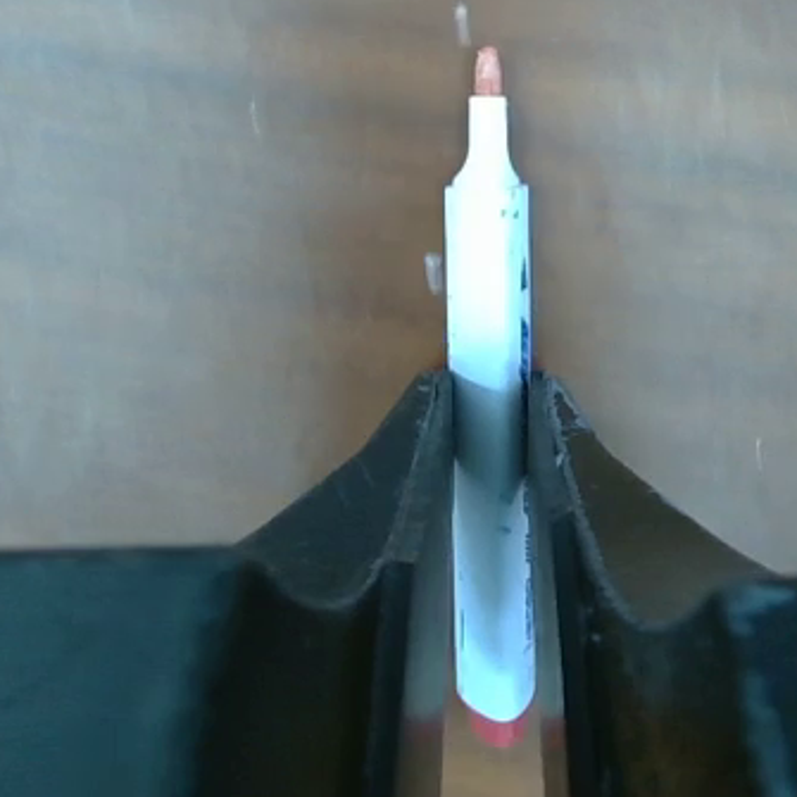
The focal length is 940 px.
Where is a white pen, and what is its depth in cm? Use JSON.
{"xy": [488, 196], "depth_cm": 13.5}
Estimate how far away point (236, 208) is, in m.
0.14
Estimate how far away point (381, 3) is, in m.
0.14
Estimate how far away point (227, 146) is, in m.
0.14
